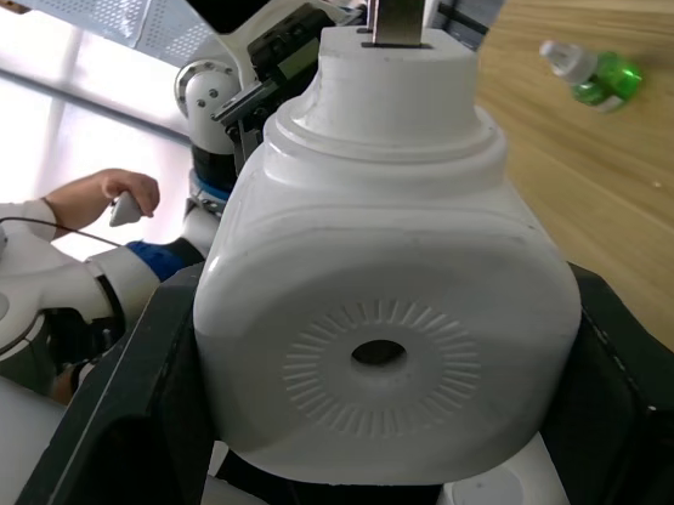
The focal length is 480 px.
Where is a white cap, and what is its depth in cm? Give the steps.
Location: (575, 64)
Edge pixels: (541, 46), (592, 74)
Size in the image = sqrt((592 - 541)^2 + (74 - 46)^2) = 58 px
Real size: about 4.7 cm
Depth = focal length * real size / size in the image = 480 * 4.7 / 58 = 38.9 cm
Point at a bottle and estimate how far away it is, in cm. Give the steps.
Location: (605, 80)
Edge pixels: (540, 49), (633, 95)
Size in the image = sqrt((633 - 540)^2 + (95 - 49)^2) = 104 px
Real size: about 8.4 cm
Depth = focal length * real size / size in the image = 480 * 8.4 / 104 = 38.8 cm
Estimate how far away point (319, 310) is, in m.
0.065
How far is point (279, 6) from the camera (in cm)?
19.3
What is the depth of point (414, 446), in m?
0.080
